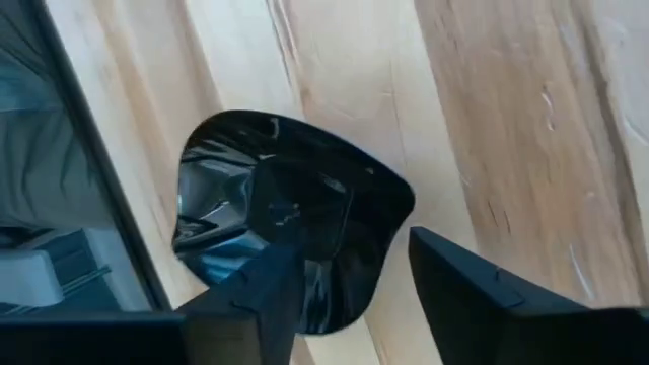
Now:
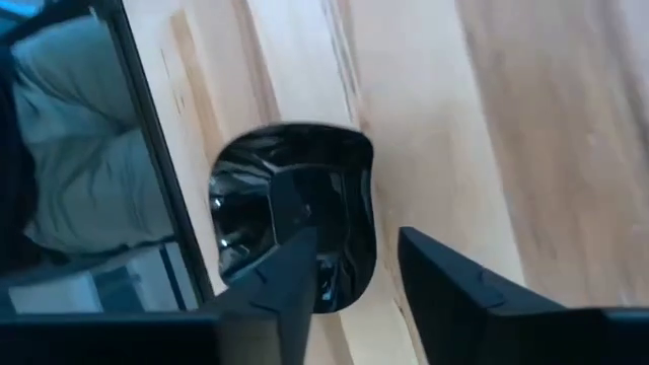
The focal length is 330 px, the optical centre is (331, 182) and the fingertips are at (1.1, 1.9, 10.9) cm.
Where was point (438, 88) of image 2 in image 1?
[382, 43]
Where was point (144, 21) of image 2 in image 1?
out of view
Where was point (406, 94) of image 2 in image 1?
[348, 53]
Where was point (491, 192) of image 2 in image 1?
[442, 162]
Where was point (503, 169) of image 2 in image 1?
[455, 136]
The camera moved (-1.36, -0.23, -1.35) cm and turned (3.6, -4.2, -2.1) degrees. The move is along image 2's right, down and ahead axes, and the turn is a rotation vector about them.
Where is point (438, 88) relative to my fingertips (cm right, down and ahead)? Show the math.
Match in image 1: (382, 43)
Lens distortion: small
With the camera's turn undone = (382, 43) rotated by (-3.6, 4.2, 2.1) degrees = (410, 67)
Disparity in x = 410 - 438 = -28 px
Pixels from centre = 410 - 331 = 79 px
Depth = (focal length * move right - pixels from centre * move ahead) / disparity = (330 * (-1.36) - 79 * (-1.35)) / (-28) = (-448.8 - (-106.65)) / (-28) = -342.15 / (-28) = 12.2 cm
Right of the camera = (x - centre x) * depth / focal length = (438 - 331) * 12.2 / 330 = 4.0 cm
Down from the camera = (y - centre y) * depth / focal length = (88 - 182) * 12.2 / 330 = -3.5 cm
Offset = (right, down, depth) - fingertips = (4.0, -3.5, 12.2) - (1.1, 1.9, 10.9) = (2.9, -5.4, 1.3) cm
Between the fingers? no
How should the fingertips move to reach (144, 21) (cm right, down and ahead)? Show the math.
Match in image 1: out of view, so can't triangulate
Depth ~ 19.5 cm
Right of the camera ~ -11.2 cm
Down from the camera ~ -9.6 cm
Offset = (right, down, depth) - fingertips = (-11.2, -9.6, 19.5) - (1.1, 1.9, 10.9) = (-12.3, -11.5, 8.6) cm
Between the fingers? no
